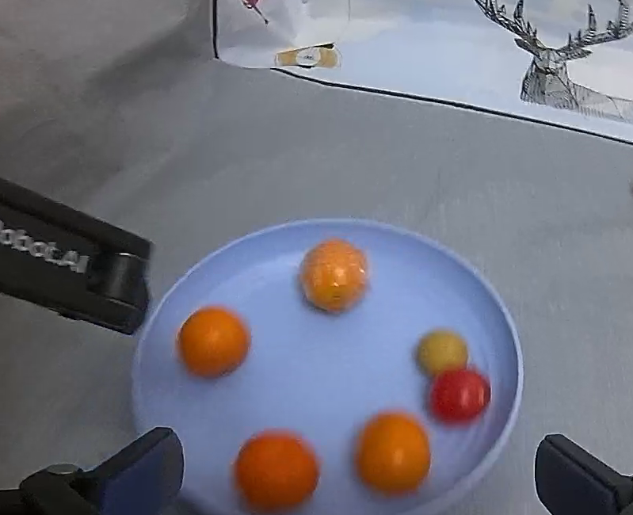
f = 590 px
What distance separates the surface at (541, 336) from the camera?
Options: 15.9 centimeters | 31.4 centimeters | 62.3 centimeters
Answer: 31.4 centimeters
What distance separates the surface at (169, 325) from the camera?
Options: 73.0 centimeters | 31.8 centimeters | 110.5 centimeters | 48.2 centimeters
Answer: 31.8 centimeters
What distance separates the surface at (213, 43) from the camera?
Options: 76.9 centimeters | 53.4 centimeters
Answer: 53.4 centimeters
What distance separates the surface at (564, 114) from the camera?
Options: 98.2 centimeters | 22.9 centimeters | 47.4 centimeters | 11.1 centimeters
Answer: 47.4 centimeters
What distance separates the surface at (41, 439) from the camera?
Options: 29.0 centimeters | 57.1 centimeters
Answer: 29.0 centimeters
